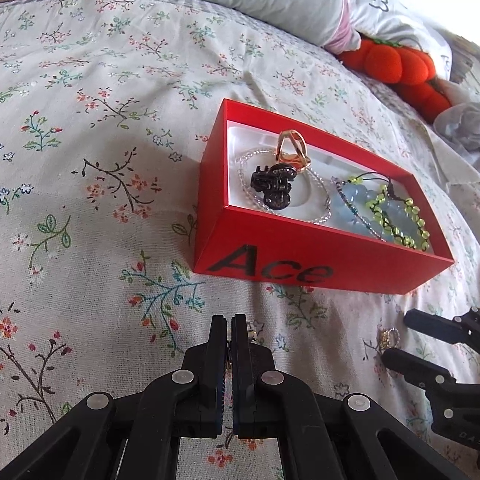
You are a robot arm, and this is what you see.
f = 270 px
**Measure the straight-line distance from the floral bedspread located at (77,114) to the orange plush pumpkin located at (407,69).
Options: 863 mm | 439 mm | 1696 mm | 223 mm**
863 mm

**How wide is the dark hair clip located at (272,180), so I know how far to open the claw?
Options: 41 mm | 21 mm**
21 mm

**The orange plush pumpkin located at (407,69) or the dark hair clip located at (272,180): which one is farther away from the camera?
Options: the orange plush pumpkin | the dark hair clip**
the orange plush pumpkin

